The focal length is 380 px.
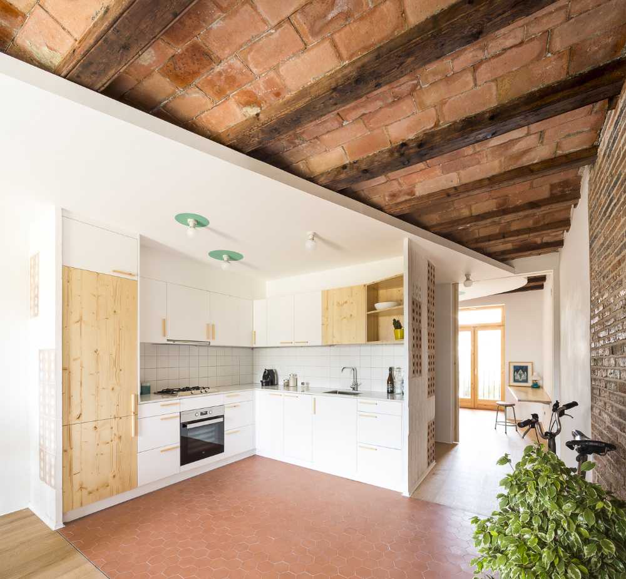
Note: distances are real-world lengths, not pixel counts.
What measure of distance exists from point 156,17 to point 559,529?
232cm

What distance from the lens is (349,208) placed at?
292 centimetres

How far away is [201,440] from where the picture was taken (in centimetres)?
414

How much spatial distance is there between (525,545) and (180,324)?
3.83 m

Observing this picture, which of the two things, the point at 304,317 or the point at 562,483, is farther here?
the point at 304,317

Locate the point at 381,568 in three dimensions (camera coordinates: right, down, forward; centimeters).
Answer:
(44, 181, 245)

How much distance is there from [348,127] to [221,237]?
1965mm

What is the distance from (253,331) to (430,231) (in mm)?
2870

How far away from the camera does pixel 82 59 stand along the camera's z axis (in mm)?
1582

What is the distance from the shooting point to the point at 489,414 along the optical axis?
8.15 m

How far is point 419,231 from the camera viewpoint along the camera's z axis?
367 cm

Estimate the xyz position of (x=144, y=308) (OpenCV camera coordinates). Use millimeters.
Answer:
(-1775, 198, 3990)

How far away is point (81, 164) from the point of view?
90.4 inches

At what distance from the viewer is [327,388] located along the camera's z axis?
195 inches

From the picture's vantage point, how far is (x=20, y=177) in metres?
2.51

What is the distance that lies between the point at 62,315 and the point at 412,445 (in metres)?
3.35

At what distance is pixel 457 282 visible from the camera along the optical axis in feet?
19.4

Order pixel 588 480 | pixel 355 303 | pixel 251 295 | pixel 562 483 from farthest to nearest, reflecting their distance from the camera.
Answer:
pixel 251 295 > pixel 355 303 > pixel 588 480 > pixel 562 483

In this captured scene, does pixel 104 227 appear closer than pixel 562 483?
No

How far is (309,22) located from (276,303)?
401cm

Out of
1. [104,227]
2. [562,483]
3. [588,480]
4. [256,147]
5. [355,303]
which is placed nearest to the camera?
[562,483]

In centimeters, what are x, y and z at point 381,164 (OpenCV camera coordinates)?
(44, -80, 243)

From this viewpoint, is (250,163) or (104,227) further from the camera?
(104,227)
